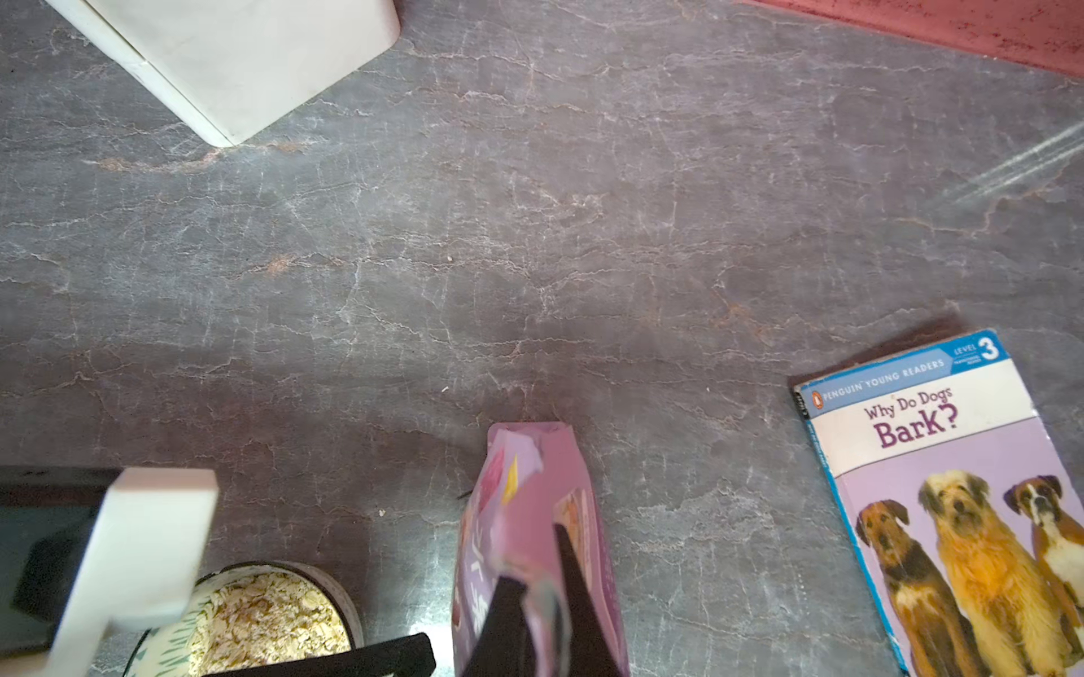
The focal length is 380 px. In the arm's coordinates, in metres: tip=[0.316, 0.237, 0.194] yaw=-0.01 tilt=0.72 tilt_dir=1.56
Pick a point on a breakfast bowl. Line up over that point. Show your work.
Breakfast bowl: pixel (167, 647)
Spot straight below the gripper: (537, 548)
Offset right in the image ≈ -0.191 m
Offset up in the image ≈ -0.076 m
Image right, in the arm's axes = (cos(yaw), sin(yaw)) = (cos(-0.01), sin(-0.01)) = (1.000, -0.010)
Image up, in the arm's axes = (-sin(yaw), cos(yaw)) = (0.010, 1.000)
Move = offset right × image right + offset up × image up = -0.191 × (1.000, -0.010) + (-0.076) × (0.010, 1.000) = (-0.192, -0.074) m
Goal = tip + move = (0.316, 0.237) + (-0.192, -0.074) = (0.124, 0.163) m
Length of the move = √((-0.192)² + (-0.074)²) = 0.206 m
Lined up before moving (within 0.02 m)? 0.206 ≥ 0.02, so no
